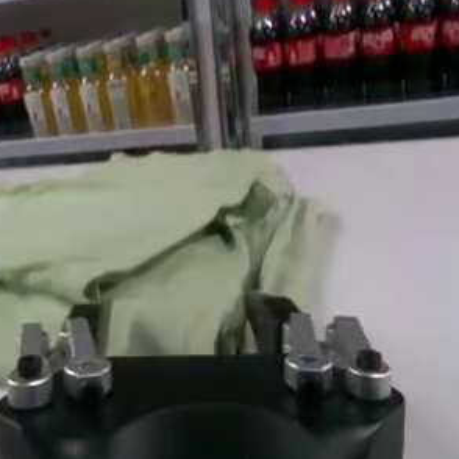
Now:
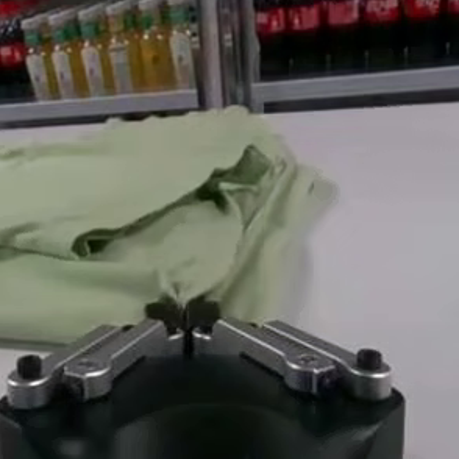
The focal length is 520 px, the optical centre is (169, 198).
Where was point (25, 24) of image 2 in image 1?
[24, 61]
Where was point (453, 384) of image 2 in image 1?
out of view
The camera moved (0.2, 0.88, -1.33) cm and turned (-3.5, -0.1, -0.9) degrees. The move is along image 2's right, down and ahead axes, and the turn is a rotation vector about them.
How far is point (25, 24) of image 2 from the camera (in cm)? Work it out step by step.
Match in image 1: (24, 61)
Lens distortion: small
Without the rotation = (24, 61) rotated by (3.5, 0.1, 0.9) degrees = (25, 24)
Parallax in x = 25 - 25 = 0 px, too small to triangulate
Depth ≈ 121.9 cm
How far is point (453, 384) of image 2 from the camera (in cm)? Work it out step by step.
Match in image 1: out of view, so can't triangulate
Depth ≈ 19.4 cm
